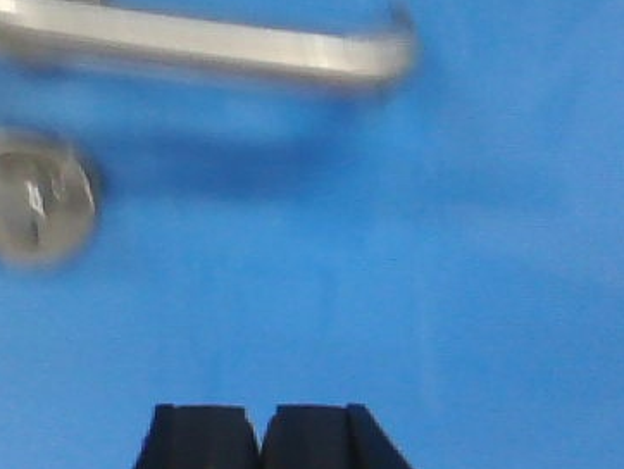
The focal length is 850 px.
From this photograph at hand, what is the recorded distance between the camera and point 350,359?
37.1 centimetres

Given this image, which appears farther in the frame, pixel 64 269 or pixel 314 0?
pixel 64 269

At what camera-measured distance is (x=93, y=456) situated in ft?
1.308

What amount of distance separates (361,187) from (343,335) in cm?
6.9

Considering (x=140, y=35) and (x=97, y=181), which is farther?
(x=97, y=181)

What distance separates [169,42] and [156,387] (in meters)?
0.175

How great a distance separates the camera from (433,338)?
0.366 m

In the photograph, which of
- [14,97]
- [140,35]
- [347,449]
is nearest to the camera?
[347,449]

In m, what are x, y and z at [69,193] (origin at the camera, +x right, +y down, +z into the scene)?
(-0.096, -0.016, 0.334)

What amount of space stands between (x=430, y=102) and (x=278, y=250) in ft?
0.280

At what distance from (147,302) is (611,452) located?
0.703 feet

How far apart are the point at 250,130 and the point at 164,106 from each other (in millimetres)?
34

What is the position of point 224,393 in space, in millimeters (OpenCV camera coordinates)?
(-39, 71, 381)

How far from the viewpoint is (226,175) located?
1.110 feet

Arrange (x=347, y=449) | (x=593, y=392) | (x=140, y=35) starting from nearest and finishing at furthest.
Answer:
(x=347, y=449) < (x=140, y=35) < (x=593, y=392)

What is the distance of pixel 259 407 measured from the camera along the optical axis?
38.1 centimetres

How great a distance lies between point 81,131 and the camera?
0.330 meters

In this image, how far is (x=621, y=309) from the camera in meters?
0.358

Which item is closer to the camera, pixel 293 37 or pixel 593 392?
pixel 293 37

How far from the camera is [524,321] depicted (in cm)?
36.1

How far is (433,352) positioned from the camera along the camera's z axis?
36.9 cm

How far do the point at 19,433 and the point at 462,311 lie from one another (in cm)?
21.1

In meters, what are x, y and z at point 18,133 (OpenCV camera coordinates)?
(-0.114, -0.039, 0.326)
